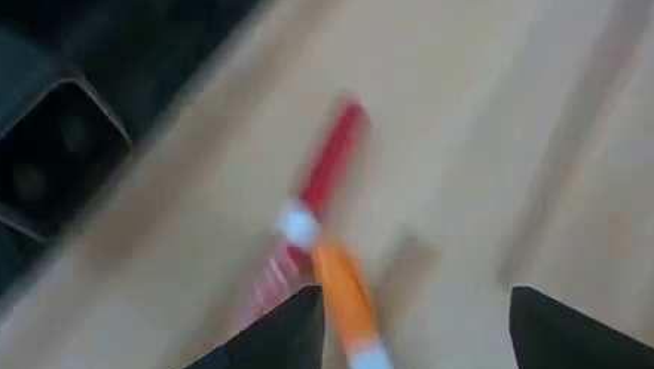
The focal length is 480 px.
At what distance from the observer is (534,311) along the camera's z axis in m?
0.09

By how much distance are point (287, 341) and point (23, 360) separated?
0.394 ft

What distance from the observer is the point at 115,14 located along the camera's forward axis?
19.5cm

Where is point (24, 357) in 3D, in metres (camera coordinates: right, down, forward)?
(-0.093, 0.054, 0.154)

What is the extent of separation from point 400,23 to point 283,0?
0.156ft

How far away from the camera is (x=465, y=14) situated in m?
0.20

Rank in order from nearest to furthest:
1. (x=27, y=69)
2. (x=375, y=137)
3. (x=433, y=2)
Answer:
(x=27, y=69)
(x=375, y=137)
(x=433, y=2)

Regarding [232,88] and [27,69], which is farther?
[232,88]

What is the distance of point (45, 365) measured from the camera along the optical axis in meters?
0.15

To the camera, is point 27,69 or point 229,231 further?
point 229,231

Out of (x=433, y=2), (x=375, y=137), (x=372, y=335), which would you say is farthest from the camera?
(x=433, y=2)

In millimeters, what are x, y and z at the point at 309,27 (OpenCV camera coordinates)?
(-6, -61, 196)

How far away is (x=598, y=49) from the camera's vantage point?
0.19 metres

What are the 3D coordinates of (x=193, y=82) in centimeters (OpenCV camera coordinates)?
(-4.9, -3.7, 18.8)

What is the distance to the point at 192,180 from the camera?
0.17 meters

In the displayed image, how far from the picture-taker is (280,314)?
89mm

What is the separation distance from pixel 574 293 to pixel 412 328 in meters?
0.06

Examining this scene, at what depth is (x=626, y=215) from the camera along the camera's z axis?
0.548 ft

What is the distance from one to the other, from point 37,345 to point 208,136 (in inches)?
3.39

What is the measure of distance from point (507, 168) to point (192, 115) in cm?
11.7

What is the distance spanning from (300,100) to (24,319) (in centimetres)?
11.6

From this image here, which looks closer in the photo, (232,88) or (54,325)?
(54,325)

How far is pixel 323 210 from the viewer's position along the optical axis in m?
0.17
